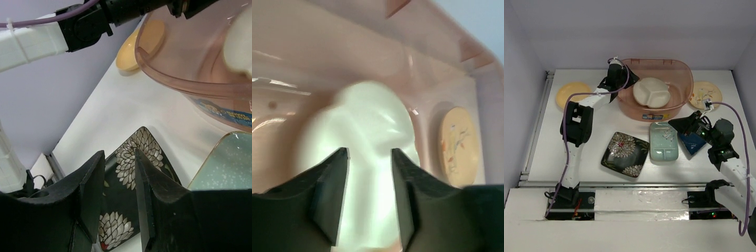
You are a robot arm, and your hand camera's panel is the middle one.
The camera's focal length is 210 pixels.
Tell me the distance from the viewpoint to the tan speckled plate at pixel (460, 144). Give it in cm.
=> 49.1 centimeters.
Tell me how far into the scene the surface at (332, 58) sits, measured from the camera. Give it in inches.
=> 10.4 inches.
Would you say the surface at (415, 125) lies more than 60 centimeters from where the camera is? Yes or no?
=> No.
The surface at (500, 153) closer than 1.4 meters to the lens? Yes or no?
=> Yes.
